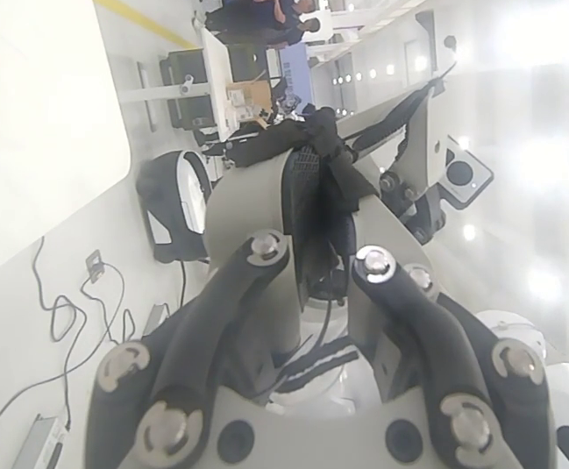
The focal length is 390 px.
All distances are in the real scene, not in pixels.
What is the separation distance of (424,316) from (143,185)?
8.140 feet

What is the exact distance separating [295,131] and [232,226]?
1.54 inches

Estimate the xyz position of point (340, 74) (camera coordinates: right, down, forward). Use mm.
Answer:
(1051, -2991, 6703)

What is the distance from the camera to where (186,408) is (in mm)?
71

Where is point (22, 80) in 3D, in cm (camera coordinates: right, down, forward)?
(-27.4, -16.8, 42.6)

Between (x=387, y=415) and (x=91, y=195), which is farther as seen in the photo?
(x=91, y=195)

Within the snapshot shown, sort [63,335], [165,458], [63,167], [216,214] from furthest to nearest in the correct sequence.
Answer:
[63,335] > [63,167] > [216,214] > [165,458]

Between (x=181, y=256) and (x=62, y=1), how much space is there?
2.266 meters

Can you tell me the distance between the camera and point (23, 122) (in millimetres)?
424

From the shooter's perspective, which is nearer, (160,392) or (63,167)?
(160,392)

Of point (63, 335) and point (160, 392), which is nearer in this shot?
point (160, 392)

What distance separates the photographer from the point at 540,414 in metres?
0.069

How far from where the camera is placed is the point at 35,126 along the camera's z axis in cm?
44.5

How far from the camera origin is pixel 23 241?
41.8 centimetres

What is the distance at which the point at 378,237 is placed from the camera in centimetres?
10.5

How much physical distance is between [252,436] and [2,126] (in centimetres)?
44.0

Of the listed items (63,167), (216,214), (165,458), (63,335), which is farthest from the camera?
(63,335)

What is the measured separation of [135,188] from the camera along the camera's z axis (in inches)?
95.32

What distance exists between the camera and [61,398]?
1.651 m

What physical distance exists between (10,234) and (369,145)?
369 millimetres

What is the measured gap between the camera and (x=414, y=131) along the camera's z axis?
16.2 cm

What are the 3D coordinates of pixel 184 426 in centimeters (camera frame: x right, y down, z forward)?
(-1.4, 2.8, 6.8)

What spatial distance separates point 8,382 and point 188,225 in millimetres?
1192
